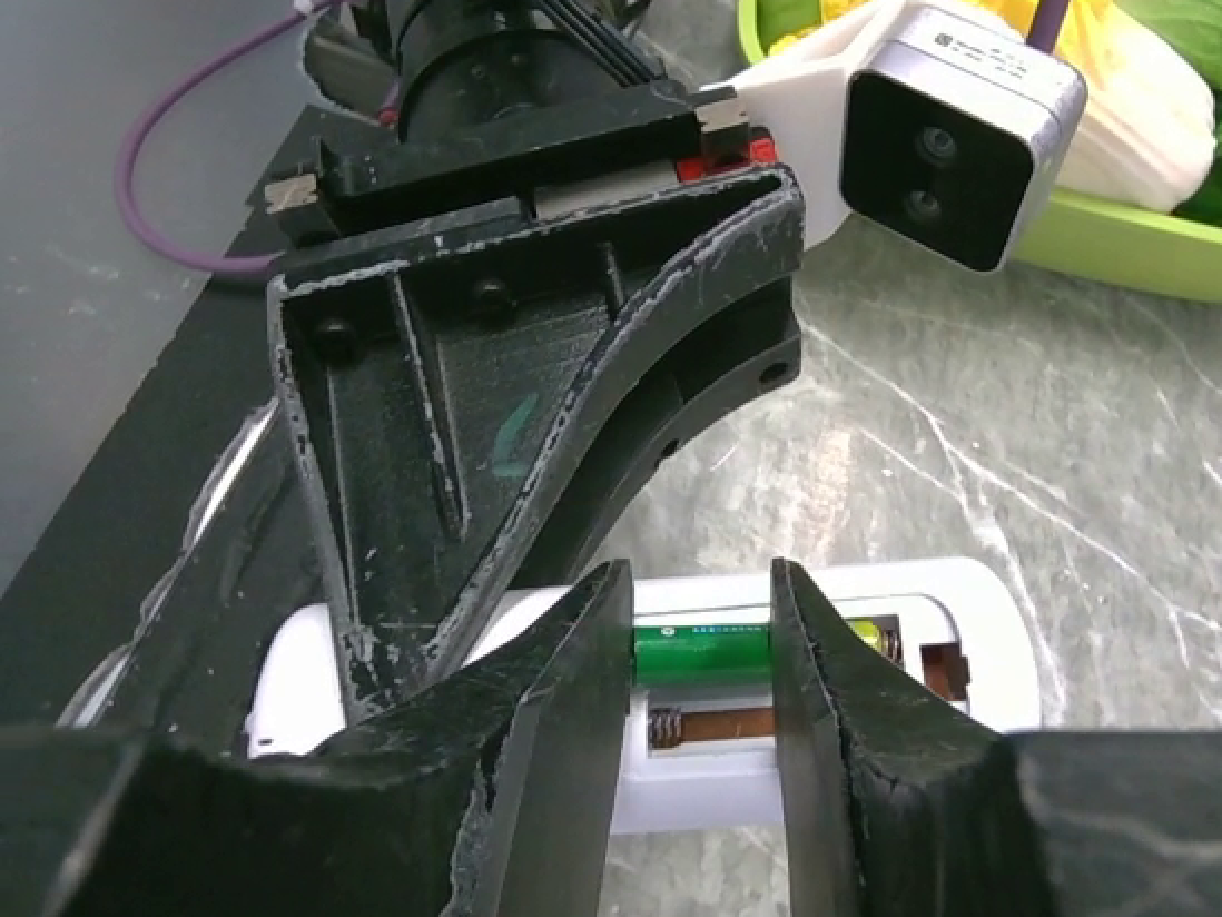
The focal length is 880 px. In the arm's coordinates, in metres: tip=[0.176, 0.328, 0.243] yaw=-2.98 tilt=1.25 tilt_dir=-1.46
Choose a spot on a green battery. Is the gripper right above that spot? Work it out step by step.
Green battery: pixel (700, 651)
Where the gripper would land: (691, 597)
Gap right in the image ≈ 0.001 m
Gap up in the image ≈ -0.010 m
Image right, in the arm's axes = (cos(yaw), sin(yaw)) = (cos(-2.98), sin(-2.98)) = (-0.987, -0.161)
Image up, in the arm's axes = (-sin(yaw), cos(yaw)) = (0.161, -0.987)
Move = gap right × image right + gap up × image up = 0.001 × (-0.987, -0.161) + (-0.010) × (0.161, -0.987) = (-0.003, 0.010) m
New position = tip + move = (0.176, 0.328) + (-0.003, 0.010) = (0.173, 0.338) m
Distance to move = √((-0.003)² + 0.010²) = 0.010 m
Lined up (within 0.02 m)? 0.010 < 0.02, so yes
